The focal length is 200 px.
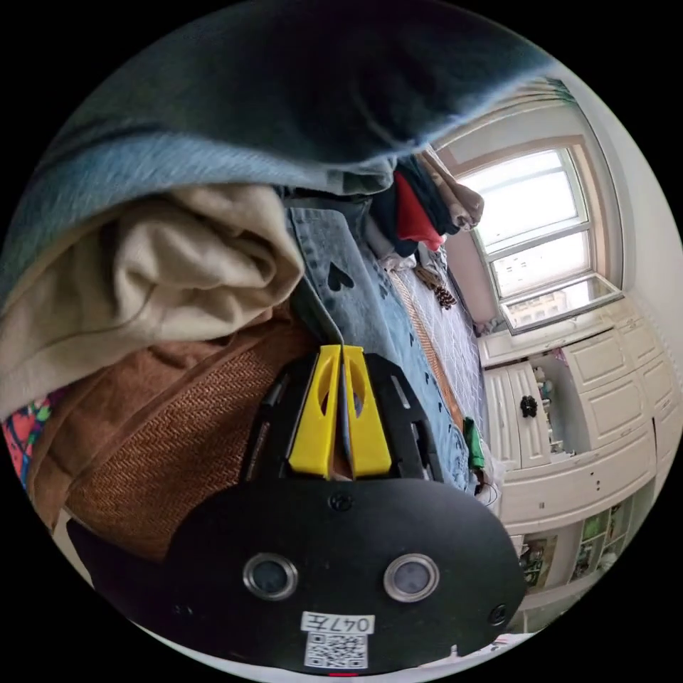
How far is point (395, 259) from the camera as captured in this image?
0.91m

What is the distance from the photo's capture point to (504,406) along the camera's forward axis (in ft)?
8.79

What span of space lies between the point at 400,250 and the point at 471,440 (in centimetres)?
167.6

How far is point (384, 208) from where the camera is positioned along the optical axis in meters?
0.65

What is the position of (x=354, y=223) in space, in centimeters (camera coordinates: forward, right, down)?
(67.9, 4.1, -47.4)

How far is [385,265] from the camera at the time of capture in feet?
2.96

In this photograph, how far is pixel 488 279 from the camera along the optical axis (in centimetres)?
330.8

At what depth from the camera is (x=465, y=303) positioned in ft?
12.91

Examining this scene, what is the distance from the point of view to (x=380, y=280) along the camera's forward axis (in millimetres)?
827

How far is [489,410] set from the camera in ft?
9.25

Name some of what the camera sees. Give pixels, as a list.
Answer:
- beige garment (141,284)
- blue jeans (370,312)

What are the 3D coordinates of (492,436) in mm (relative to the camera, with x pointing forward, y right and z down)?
(2491, 2365, 1397)
